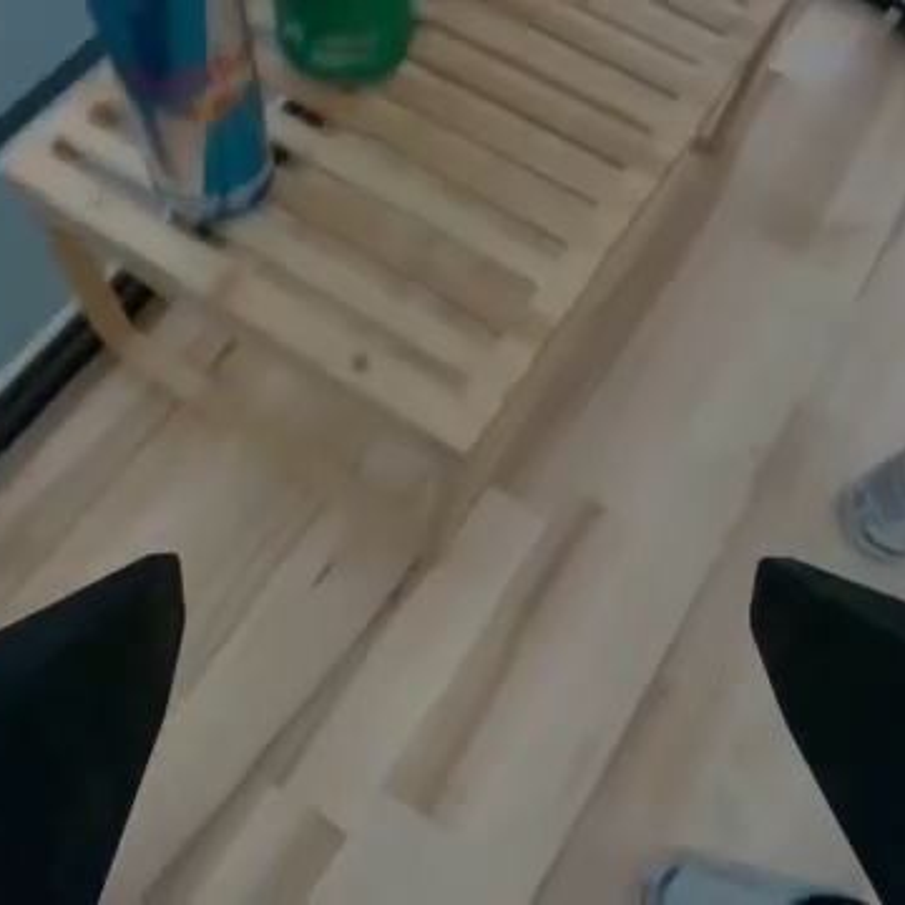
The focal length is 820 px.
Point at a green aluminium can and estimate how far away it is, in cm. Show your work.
Position in the image: (325, 41)
Edges: (280, 42), (408, 42)
Span in pixels = 408 − 280 = 128 px
Actual span ≈ 5.8 cm
Depth = focal length × actual span ÷ span in pixels = 820 × 5.8 ÷ 128 = 37.2 cm
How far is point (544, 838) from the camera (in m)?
0.416
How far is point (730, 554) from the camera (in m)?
0.479
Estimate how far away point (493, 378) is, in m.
0.326
